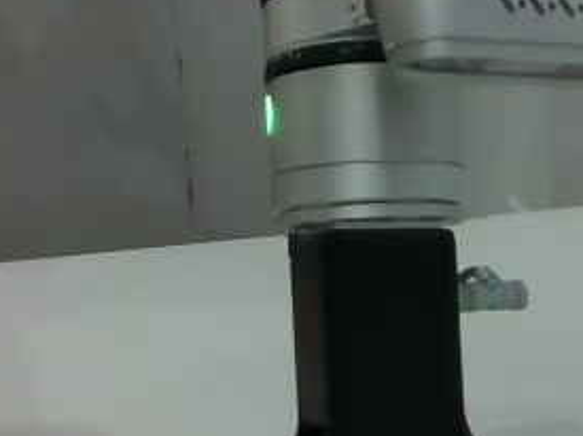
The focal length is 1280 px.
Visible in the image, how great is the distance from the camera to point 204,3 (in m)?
1.904

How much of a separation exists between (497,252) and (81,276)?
9.34 inches

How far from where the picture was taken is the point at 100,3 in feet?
6.228

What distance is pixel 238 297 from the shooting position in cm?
69.6

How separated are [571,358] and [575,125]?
32.63 inches

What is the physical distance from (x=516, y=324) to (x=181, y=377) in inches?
6.88

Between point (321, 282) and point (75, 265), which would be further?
point (75, 265)

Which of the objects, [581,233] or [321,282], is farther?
[581,233]

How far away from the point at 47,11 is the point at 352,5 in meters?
1.628

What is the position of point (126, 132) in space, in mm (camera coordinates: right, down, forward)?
(-248, -128, 1968)

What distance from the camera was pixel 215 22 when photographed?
75.38 inches

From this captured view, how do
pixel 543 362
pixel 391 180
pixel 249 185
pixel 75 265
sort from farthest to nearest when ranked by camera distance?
pixel 249 185 > pixel 75 265 > pixel 543 362 > pixel 391 180

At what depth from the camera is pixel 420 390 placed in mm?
340

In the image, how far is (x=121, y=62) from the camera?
1929 millimetres

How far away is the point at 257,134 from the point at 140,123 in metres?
0.176

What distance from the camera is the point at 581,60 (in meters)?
0.312

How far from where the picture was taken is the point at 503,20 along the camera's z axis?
302 millimetres

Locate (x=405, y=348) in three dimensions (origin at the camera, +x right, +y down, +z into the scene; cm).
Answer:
(3.0, 3.5, 33.9)

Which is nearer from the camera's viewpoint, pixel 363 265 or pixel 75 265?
pixel 363 265

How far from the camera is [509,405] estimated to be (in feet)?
1.891

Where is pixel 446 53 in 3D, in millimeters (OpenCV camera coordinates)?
(36, -38, 301)

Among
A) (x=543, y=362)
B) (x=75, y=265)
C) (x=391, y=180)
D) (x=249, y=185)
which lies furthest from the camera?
(x=249, y=185)

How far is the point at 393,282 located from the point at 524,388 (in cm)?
27.2
